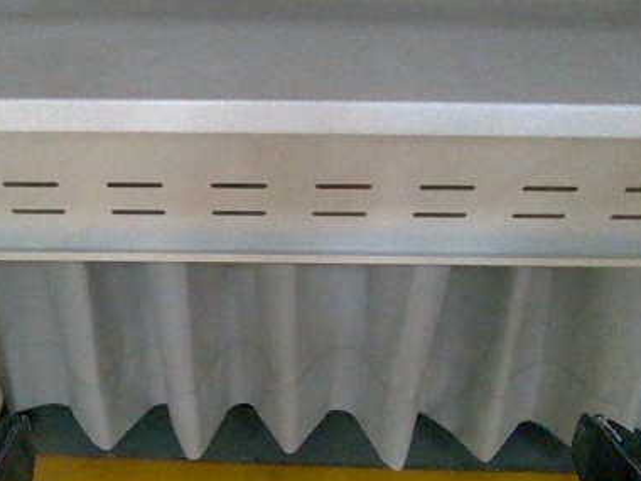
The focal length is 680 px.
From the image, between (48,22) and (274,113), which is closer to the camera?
(274,113)

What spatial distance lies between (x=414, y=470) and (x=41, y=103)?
0.638 m

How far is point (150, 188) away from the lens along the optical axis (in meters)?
0.538

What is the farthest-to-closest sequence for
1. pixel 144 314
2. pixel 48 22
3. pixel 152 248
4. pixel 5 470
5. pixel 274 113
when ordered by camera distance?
pixel 144 314, pixel 152 248, pixel 48 22, pixel 274 113, pixel 5 470

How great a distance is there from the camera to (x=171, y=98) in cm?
36.6

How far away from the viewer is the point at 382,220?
58.1 centimetres

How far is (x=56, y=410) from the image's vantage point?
2.578 feet

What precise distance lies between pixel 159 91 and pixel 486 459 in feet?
1.973

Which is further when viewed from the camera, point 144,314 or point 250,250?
point 144,314

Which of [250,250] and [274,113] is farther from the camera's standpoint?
[250,250]

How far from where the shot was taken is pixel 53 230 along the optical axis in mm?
549

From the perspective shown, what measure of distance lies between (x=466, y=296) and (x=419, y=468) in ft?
0.757

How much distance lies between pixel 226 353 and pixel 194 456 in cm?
13.1

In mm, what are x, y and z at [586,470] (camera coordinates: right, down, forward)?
(38, 33, 100)

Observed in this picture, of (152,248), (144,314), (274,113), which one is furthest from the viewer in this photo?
(144,314)

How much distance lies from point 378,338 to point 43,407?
16.28 inches

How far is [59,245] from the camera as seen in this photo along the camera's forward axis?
561 mm

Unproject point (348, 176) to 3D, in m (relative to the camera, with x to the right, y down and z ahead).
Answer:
(0.021, -0.051, 0.550)

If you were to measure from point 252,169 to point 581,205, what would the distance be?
27.3cm

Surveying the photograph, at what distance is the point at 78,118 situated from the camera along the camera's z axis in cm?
36.2

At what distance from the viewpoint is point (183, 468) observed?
0.789m

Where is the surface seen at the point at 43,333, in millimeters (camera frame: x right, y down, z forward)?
(-308, 103, 713)

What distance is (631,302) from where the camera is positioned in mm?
706
